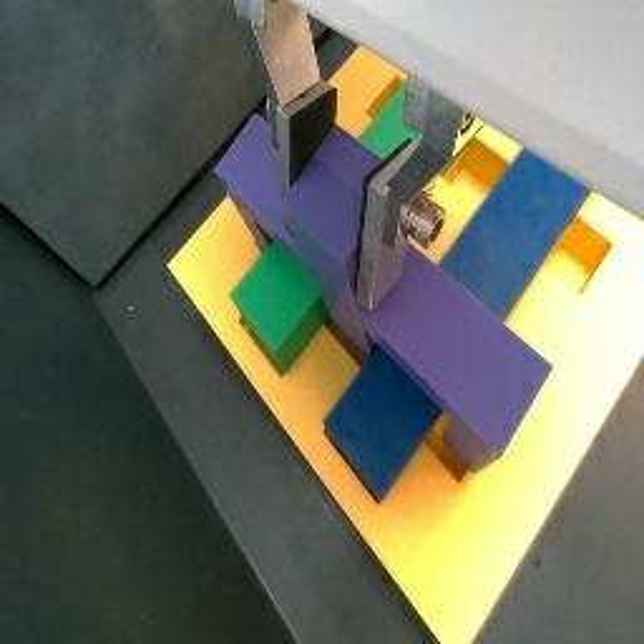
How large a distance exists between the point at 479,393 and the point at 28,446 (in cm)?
20.2

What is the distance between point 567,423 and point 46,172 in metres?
0.36

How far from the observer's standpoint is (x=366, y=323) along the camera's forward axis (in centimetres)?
16.8

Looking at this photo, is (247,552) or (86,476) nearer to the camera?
(86,476)

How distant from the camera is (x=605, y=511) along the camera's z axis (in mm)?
225

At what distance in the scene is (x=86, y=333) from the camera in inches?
11.10

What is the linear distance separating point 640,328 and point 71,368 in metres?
0.32

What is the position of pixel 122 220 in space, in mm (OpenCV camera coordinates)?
(-156, -64, 318)

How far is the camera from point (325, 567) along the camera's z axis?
0.783 feet

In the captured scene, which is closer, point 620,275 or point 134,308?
point 620,275

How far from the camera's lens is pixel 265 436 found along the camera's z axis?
0.27m

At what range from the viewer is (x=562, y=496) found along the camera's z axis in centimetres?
23.0

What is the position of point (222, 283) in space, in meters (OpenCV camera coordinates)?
(-0.057, -0.020, 0.246)

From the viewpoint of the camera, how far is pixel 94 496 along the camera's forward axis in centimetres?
19.3

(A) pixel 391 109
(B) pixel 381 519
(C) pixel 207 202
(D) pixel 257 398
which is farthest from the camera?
(C) pixel 207 202

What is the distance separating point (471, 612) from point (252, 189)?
18.3cm

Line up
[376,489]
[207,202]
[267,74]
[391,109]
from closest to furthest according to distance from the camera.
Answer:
[267,74] < [376,489] < [391,109] < [207,202]

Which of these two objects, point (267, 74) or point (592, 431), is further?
point (592, 431)

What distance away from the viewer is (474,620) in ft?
0.57

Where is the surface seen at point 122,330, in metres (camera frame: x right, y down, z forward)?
(-0.152, 0.004, 0.311)

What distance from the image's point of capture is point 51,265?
0.31 metres

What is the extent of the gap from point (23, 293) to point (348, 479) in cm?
22.8

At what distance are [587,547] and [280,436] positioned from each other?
18.7 cm
